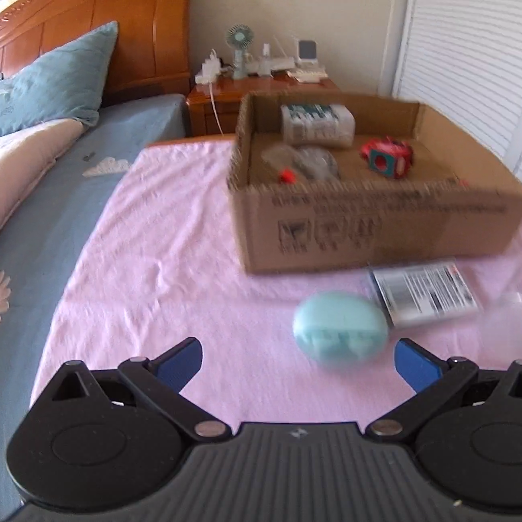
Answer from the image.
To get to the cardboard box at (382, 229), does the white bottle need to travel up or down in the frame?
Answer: down
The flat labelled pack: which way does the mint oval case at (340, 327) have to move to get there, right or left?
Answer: right
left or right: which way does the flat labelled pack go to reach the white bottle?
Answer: left
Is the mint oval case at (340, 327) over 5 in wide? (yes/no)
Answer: no
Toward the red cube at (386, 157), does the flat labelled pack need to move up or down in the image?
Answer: up
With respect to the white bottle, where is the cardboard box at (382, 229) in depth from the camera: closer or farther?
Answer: closer
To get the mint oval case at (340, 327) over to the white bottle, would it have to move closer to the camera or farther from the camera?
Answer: farther
